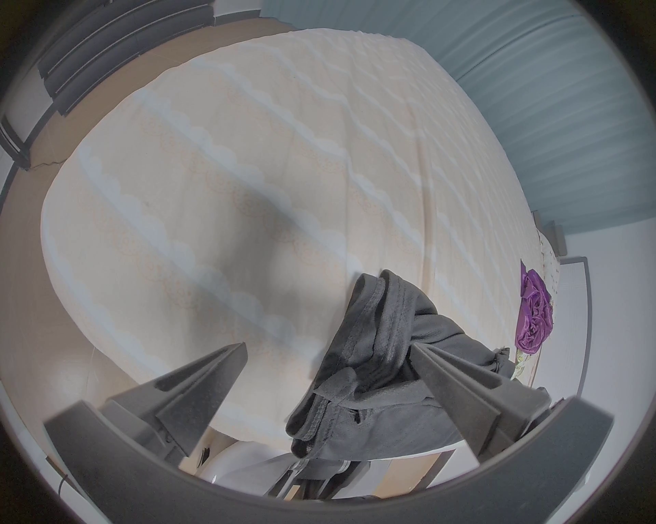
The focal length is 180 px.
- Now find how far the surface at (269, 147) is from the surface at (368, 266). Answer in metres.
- 0.135 metres.
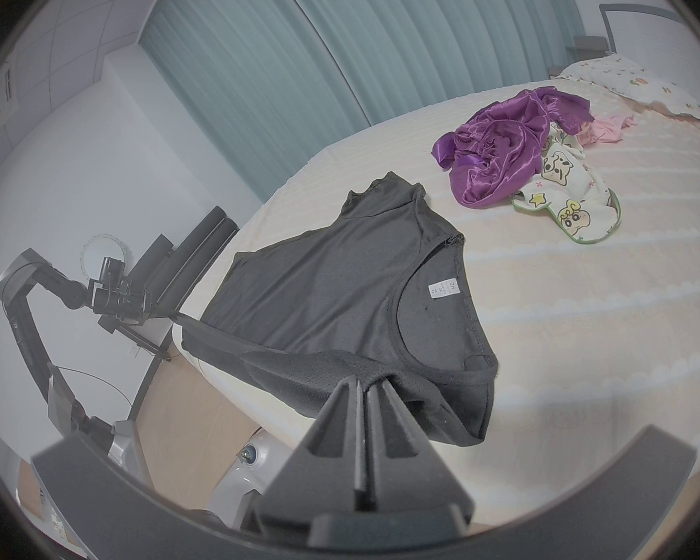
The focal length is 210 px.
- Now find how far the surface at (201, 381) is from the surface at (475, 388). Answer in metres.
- 1.564 metres.
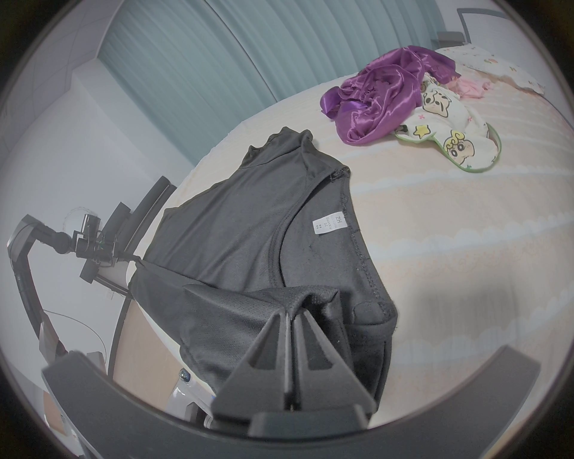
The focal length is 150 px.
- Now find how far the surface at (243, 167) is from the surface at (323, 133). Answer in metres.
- 0.190 metres.
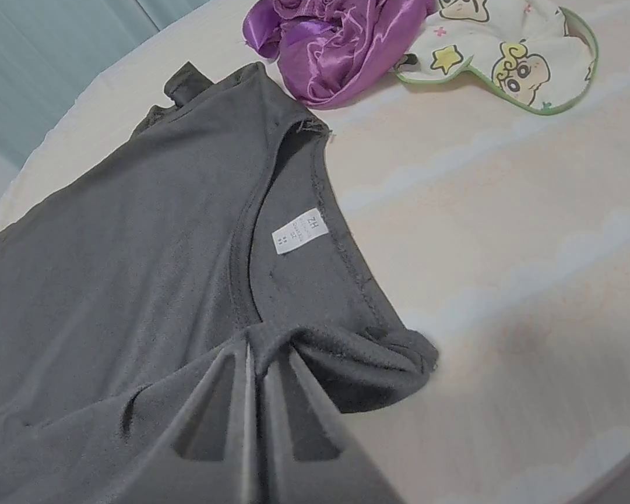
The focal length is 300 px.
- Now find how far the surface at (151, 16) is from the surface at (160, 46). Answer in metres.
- 0.711 metres.
